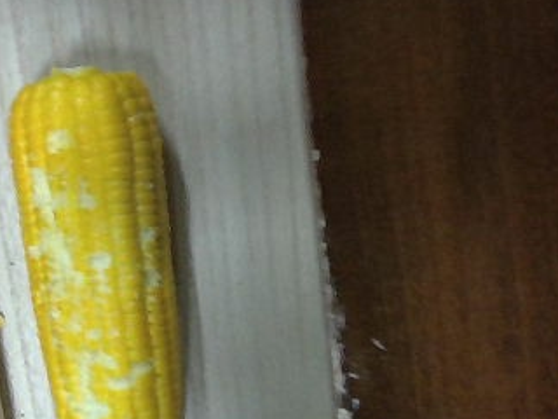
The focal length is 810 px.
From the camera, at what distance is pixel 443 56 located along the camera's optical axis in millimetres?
215

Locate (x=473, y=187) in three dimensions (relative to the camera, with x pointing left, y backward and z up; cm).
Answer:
(-5.1, -22.2, 0.6)

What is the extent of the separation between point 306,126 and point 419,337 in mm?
66

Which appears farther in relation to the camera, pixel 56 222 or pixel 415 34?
pixel 56 222

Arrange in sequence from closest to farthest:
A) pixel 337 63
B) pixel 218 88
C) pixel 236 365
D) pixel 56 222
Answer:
1. pixel 337 63
2. pixel 56 222
3. pixel 218 88
4. pixel 236 365

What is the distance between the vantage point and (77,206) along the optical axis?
249 millimetres

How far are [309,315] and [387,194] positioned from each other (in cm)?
10.4

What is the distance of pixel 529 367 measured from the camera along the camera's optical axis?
0.766ft

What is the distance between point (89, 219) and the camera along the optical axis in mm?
250

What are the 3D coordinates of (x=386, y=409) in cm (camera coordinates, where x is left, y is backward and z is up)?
(-3.0, -22.9, -5.6)

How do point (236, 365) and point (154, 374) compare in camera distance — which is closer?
point (154, 374)

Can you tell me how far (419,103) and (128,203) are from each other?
0.315 ft

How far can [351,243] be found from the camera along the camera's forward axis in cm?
22.0

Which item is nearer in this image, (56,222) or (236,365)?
(56,222)

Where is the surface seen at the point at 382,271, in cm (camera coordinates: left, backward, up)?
(-2.8, -22.2, -1.7)

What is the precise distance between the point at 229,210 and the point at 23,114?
87 mm

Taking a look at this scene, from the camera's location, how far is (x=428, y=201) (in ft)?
0.72

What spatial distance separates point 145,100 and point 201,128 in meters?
0.04

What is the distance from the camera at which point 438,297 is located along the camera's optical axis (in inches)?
8.90

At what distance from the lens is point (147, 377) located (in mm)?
267

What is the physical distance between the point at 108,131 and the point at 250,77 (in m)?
0.07

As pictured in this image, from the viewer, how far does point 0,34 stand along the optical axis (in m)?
0.28

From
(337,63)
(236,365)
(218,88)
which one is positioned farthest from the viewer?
(236,365)
